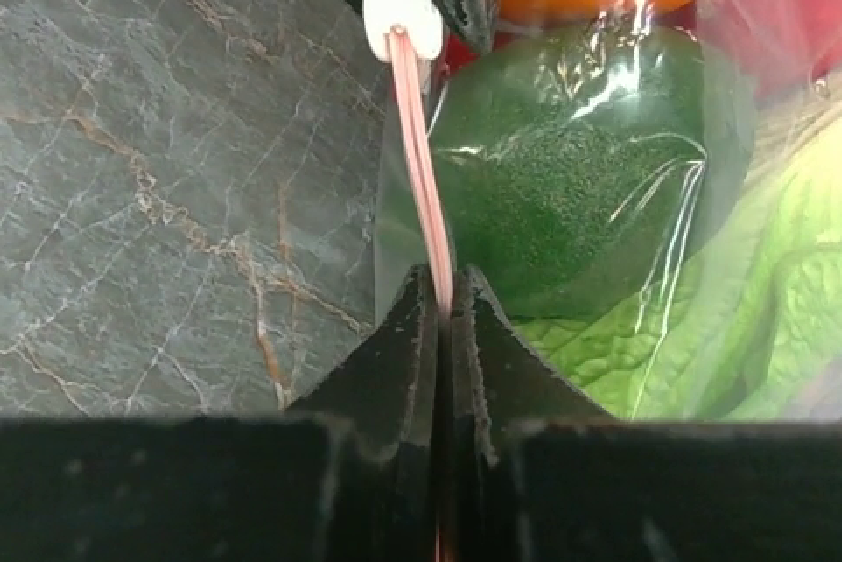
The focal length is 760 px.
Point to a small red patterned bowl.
I can't tell, because I don't see any small red patterned bowl.

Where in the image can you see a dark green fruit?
[566, 168]

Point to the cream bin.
No cream bin in view, so I can't say.

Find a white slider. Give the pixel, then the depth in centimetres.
[398, 14], 12 cm

